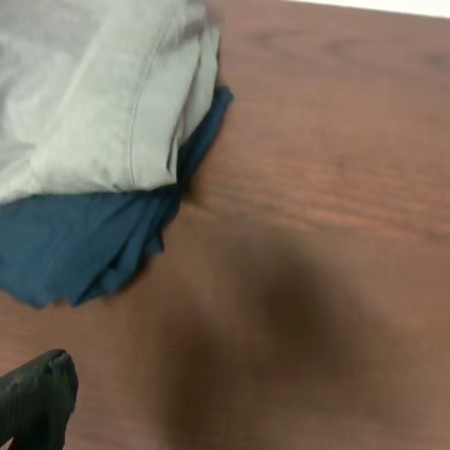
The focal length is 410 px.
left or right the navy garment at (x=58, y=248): Left
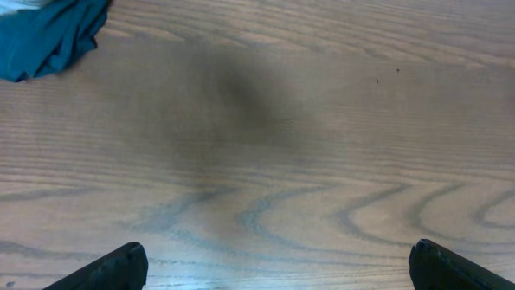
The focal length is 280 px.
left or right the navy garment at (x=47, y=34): Left
